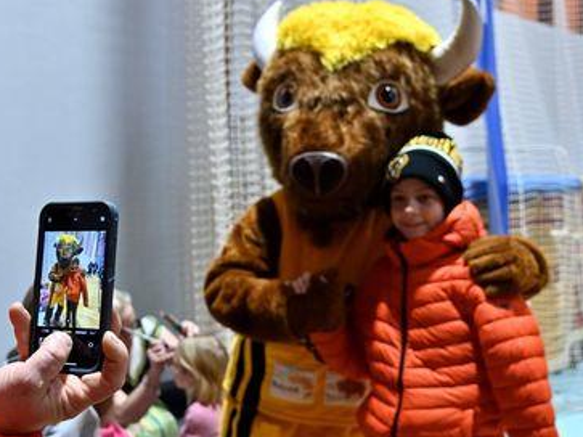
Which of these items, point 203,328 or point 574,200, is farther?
point 574,200

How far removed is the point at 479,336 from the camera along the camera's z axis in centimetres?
137

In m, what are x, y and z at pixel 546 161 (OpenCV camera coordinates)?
(0.98, -0.22, 3.24)

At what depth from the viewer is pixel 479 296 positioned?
138cm

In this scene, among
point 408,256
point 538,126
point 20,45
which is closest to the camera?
point 408,256

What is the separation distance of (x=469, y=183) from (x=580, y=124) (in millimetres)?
805

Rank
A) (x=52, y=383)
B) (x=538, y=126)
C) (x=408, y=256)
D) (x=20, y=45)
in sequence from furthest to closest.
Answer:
1. (x=538, y=126)
2. (x=20, y=45)
3. (x=408, y=256)
4. (x=52, y=383)

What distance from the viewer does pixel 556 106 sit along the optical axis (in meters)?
3.34

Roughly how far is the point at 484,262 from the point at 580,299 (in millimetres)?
2298

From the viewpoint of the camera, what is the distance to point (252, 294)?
147cm

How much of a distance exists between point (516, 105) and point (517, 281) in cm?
177

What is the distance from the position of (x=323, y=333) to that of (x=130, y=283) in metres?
1.17

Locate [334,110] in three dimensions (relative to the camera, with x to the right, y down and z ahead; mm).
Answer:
(77, -199, 1485)

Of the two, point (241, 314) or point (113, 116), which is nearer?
point (241, 314)

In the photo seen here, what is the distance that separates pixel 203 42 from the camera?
2.47m

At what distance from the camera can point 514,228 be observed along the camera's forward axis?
2.94m

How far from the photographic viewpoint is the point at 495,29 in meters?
2.97

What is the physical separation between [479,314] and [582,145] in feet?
7.70

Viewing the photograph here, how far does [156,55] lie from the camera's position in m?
2.53

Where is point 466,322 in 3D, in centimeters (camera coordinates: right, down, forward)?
(29, 18, 140)

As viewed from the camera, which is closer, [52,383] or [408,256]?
[52,383]

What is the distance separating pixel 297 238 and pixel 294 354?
0.23 meters

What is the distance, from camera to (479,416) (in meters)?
1.39
